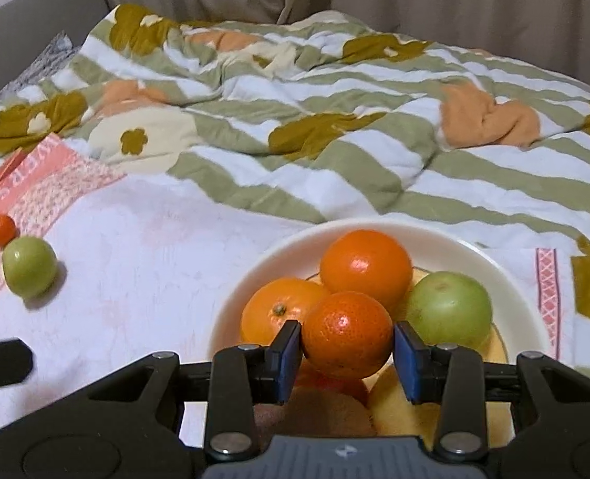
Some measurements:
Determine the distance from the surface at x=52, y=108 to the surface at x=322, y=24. 33.0 inches
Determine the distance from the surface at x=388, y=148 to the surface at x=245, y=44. 24.7 inches
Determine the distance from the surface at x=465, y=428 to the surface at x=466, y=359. 1.2 inches
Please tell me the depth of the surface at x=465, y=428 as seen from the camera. 2.3 inches
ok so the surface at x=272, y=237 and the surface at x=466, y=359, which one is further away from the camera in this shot the surface at x=272, y=237
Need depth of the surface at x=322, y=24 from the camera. 42.1 inches
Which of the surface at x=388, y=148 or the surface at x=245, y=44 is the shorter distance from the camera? the surface at x=388, y=148
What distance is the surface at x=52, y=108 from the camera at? 35.9 inches
